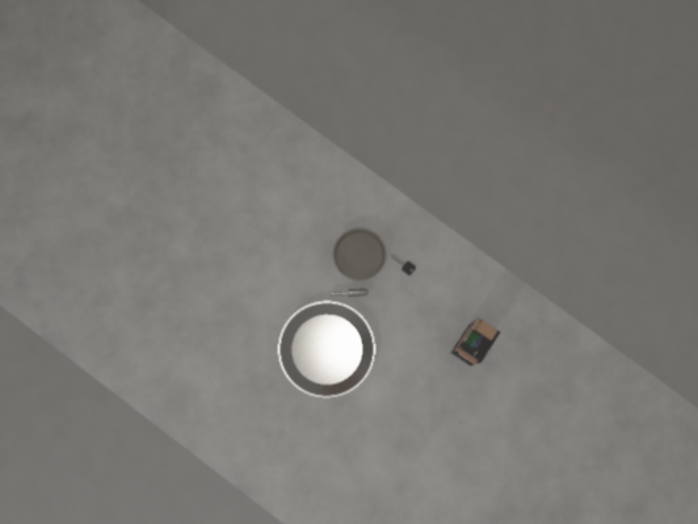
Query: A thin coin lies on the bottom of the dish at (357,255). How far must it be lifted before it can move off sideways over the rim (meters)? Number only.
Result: 0.01
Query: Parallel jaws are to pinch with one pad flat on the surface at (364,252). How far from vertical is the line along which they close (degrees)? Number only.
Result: 0
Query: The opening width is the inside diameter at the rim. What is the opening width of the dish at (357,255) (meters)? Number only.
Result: 0.08
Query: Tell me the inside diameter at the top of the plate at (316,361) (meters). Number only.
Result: 0.15
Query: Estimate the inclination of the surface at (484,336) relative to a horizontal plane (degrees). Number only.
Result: 0
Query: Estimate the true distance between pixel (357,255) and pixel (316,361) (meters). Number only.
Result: 0.19
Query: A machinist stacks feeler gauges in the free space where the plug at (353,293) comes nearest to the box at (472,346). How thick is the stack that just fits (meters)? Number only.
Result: 0.17
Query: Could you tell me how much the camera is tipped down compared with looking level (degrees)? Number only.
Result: 77
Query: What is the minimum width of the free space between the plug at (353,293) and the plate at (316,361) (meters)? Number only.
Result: 0.01
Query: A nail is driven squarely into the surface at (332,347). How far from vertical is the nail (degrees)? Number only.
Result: 0
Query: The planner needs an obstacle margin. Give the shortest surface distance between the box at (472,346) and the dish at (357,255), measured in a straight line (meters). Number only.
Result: 0.17
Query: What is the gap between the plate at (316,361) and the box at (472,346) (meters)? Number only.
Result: 0.13
